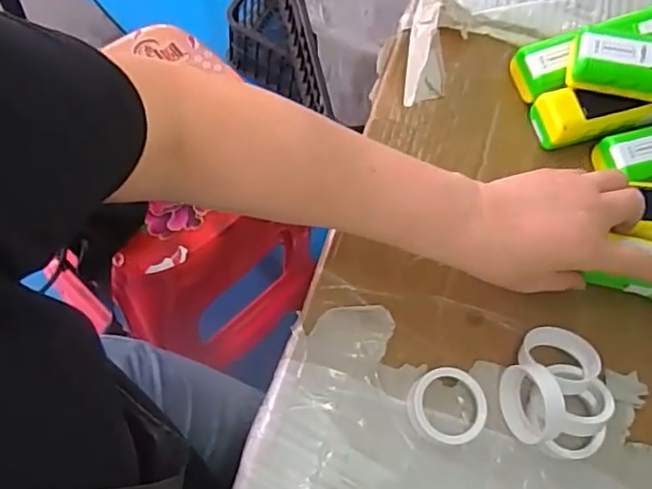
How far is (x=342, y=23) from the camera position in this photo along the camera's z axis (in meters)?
1.236

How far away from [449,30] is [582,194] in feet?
0.676

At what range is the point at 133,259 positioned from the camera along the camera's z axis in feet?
2.188

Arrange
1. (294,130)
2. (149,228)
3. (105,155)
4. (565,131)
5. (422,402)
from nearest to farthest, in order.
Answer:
1. (105,155)
2. (294,130)
3. (422,402)
4. (565,131)
5. (149,228)

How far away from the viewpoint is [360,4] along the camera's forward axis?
4.159 ft

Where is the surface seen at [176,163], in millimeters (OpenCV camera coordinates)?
(-83, -43, 337)

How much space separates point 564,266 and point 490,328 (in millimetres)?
81

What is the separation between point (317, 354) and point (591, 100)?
291 mm

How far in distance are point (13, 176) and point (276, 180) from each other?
16.8 cm

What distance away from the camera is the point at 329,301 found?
1.396ft

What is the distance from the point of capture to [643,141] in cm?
46.5

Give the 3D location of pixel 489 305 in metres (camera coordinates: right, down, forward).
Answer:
(0.122, 0.047, 0.443)

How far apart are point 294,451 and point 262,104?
0.218 m

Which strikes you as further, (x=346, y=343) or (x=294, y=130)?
(x=346, y=343)

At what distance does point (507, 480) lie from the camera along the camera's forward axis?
39.7 centimetres

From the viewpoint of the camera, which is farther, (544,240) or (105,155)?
(544,240)

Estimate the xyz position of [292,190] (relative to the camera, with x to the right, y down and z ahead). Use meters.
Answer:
(-0.019, -0.030, 0.352)

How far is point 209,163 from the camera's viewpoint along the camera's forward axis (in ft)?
1.114

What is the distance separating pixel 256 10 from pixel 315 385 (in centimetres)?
112.6

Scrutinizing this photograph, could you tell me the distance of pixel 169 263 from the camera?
26.30 inches

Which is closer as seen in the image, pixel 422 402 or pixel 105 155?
pixel 105 155

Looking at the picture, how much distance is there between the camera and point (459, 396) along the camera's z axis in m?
0.412

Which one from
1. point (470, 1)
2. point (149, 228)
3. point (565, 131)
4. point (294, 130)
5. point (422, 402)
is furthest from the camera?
point (149, 228)
